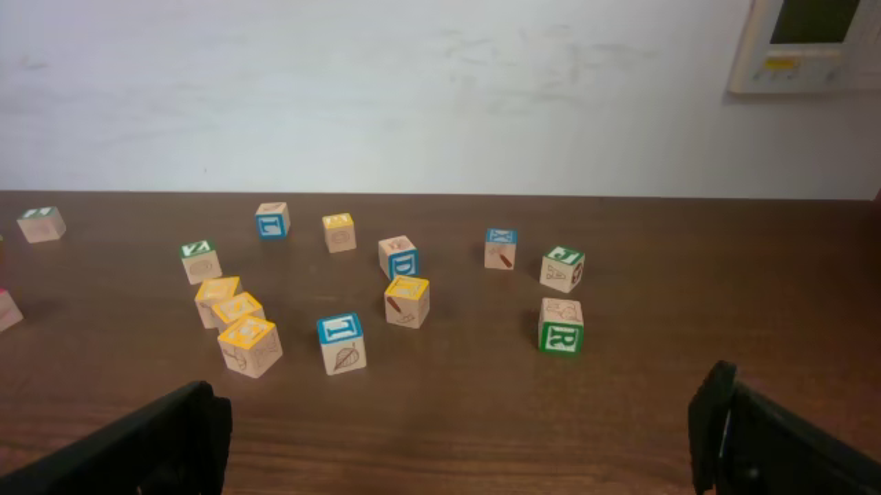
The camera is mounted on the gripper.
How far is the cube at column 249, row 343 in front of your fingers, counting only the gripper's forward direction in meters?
0.19 m
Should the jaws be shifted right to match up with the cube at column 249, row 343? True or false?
false
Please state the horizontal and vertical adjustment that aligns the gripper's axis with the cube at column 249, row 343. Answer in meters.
left 0.14 m / down 0.13 m
